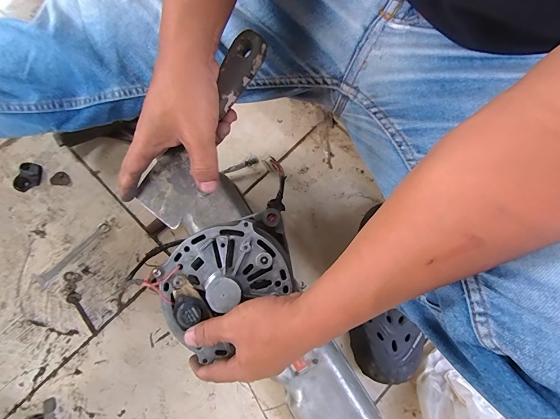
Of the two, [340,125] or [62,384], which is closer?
[62,384]

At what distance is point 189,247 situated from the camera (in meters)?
0.330

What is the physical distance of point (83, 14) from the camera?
1.162 ft

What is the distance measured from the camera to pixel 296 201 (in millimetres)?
598

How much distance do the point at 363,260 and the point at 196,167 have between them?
6.34 inches

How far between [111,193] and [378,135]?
1.652 feet

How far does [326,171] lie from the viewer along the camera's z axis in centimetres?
61.7

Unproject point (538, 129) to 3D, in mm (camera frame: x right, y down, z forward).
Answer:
(132, -41, 162)

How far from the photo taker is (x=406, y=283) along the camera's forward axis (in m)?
0.214

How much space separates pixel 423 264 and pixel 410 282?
0.057ft

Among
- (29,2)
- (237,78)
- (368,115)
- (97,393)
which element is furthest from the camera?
(29,2)

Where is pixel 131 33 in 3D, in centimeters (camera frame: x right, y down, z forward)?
(-16.6, -19.6, 35.4)

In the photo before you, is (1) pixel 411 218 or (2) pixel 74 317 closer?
(1) pixel 411 218

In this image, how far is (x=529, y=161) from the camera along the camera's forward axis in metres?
0.164

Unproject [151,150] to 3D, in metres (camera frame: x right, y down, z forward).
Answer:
(-0.114, -0.052, 0.281)

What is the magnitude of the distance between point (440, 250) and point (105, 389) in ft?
1.823

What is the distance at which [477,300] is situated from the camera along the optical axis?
206 millimetres

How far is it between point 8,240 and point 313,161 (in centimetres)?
57.0

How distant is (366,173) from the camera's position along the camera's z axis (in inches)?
24.21

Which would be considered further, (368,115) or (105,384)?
(105,384)

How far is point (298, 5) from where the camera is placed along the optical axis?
314 millimetres

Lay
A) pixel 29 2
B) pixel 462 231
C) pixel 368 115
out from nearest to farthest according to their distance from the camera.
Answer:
pixel 462 231 → pixel 368 115 → pixel 29 2

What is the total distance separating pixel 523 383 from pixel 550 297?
0.170 feet
